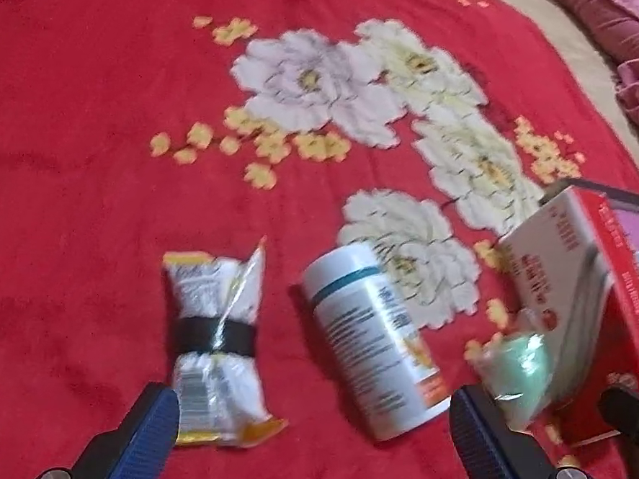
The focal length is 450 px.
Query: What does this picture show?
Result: A few packaged items, including a white cylindrical container and a wrapped packet, lie on a red flowered cloth in front of a gripper.
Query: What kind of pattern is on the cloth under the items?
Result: It has large pale flowers and small yellow blossoms.
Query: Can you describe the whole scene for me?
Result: A red cloth with flowers on it fills most of the view, and a white packet with a dark band and a white cylindrical container lie on it. To the right are a small green item in clear wrapping and a red and white box. Dark gripper fingers reach in from the bottom edge.
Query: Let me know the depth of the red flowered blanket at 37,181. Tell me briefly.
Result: Looks like 24 centimeters.
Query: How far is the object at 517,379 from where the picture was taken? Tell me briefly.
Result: About 26 centimeters from the camera.
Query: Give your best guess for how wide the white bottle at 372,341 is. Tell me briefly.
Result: Best guess: 5 centimeters.
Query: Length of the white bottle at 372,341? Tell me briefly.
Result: 11 centimeters, roughly.
